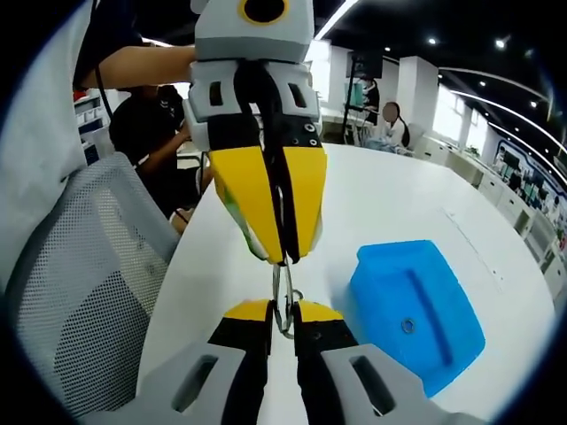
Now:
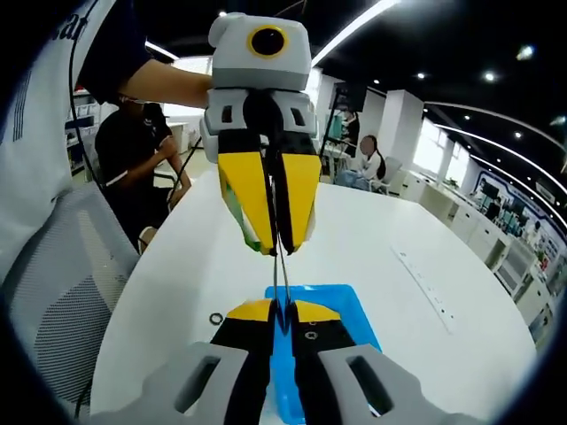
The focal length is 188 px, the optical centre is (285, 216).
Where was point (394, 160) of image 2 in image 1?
[417, 127]
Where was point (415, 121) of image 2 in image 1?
[431, 88]
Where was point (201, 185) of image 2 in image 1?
hidden
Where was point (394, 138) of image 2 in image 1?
[413, 105]
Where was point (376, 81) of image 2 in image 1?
[387, 49]
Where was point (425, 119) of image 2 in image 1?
[441, 86]
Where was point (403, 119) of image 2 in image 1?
[419, 85]
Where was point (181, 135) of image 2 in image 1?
hidden
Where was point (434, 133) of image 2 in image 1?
[451, 99]
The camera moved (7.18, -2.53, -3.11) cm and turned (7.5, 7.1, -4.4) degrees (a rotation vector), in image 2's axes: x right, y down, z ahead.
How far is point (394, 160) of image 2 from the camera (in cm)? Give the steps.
Same point in image 1: (417, 127)
Lens distortion: too large to triangulate
Estimated depth ≈ 214.8 cm
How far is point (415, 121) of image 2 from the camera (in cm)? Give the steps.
Same point in image 1: (431, 88)
Lens distortion: too large to triangulate
Estimated depth ≈ 307.7 cm
